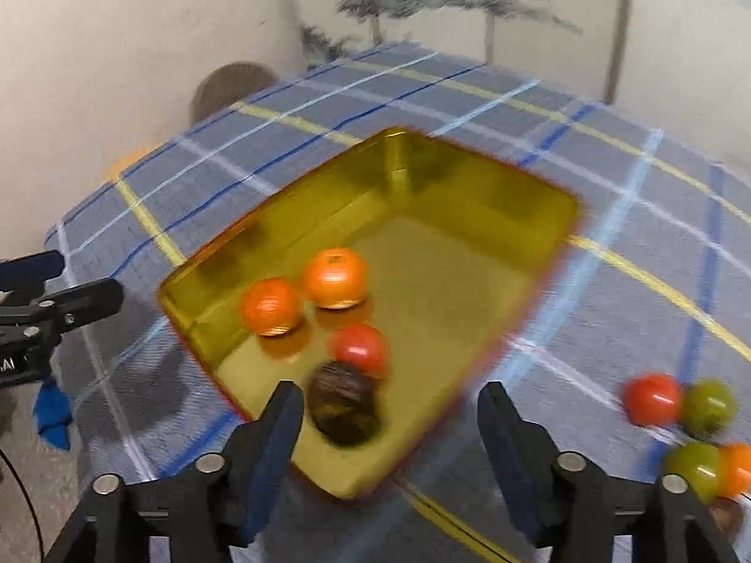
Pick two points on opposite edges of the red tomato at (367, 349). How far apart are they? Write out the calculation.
Physical size ≈ 2.9 cm
Opposite edges: (337, 334), (386, 359)
Size in pixels = sqrt((386 - 337)^2 + (359 - 334)^2) = 55 px
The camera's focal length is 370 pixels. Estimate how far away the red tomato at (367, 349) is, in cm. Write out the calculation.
Distance = focal length * physical size / size in pixels = 370 * 2.9 / 55 = 19.5 cm
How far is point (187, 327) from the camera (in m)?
0.230
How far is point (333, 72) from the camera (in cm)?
55.5
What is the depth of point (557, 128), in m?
0.386
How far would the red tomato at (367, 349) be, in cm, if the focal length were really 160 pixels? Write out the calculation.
Distance = focal length * physical size / size in pixels = 160 * 2.9 / 55 = 8.4 cm
